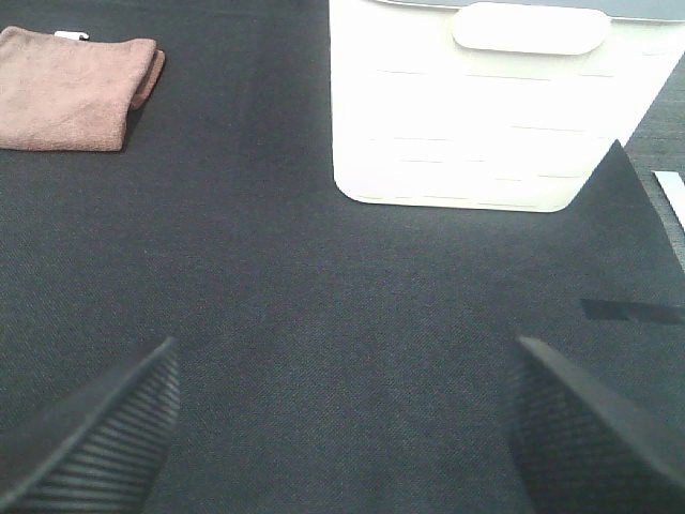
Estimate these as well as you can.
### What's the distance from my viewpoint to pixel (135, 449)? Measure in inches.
3.8 in

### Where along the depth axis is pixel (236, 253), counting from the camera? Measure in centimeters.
42.4 cm

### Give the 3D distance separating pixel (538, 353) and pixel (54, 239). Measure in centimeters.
41.6 cm

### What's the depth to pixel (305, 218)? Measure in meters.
0.451 m

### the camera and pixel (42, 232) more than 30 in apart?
No

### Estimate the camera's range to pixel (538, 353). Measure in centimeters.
10.7 cm

